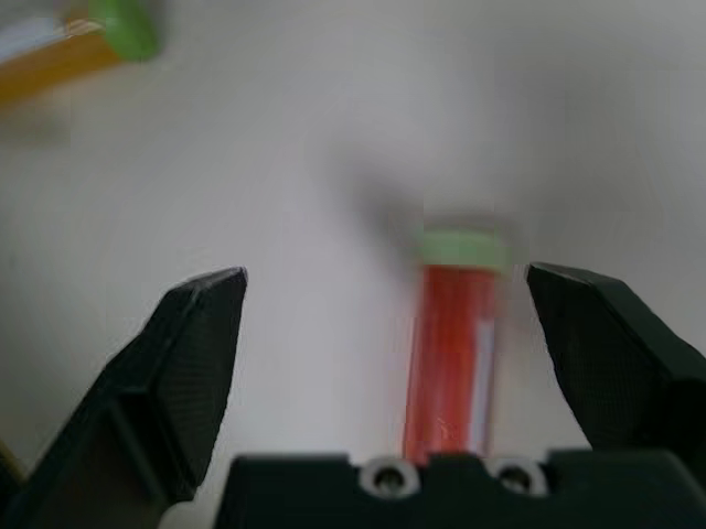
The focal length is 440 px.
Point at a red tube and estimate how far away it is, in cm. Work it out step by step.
Position in the image: (450, 342)
Endpoints: (413, 342), (493, 349)
Span in pixels = sqrt((493 - 413)^2 + (349 - 342)^2) = 80 px
Real span: about 2.8 cm
Depth = focal length * real span / span in pixels = 440 * 2.8 / 80 = 15.4 cm
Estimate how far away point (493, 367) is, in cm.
15.0
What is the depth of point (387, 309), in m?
0.158
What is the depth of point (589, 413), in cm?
7.7
